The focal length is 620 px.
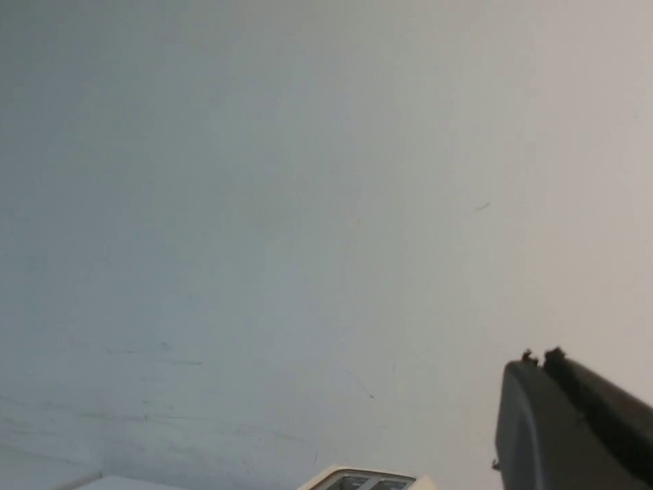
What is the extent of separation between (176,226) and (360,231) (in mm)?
326

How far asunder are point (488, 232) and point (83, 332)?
2.464 feet

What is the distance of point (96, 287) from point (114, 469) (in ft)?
1.148

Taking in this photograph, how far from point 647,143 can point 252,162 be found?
534mm

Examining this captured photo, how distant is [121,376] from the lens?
1.108 m

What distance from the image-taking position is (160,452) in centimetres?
109.7

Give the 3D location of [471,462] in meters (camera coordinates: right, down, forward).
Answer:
(0.203, 0.305, 0.872)

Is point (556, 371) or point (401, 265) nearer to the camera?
point (556, 371)

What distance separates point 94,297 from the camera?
110.9cm

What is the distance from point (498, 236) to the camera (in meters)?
0.827

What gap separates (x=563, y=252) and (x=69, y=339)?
87.3cm

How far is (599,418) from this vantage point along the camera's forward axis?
9.1 centimetres

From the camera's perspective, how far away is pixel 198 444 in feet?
3.486

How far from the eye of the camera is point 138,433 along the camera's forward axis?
111.1 cm

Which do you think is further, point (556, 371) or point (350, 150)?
point (350, 150)

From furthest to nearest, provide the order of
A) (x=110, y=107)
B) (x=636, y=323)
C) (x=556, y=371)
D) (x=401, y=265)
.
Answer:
1. (x=110, y=107)
2. (x=401, y=265)
3. (x=636, y=323)
4. (x=556, y=371)

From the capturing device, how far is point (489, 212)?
2.718 feet

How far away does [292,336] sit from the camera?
968 millimetres

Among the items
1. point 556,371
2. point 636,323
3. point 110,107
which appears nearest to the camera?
point 556,371

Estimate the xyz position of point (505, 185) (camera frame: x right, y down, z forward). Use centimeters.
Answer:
(23.2, -7.7, 81.7)

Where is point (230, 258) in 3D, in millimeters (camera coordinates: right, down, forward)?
(-157, 22, 998)

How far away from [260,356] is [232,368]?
6.0cm

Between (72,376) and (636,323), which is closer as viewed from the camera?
(636,323)
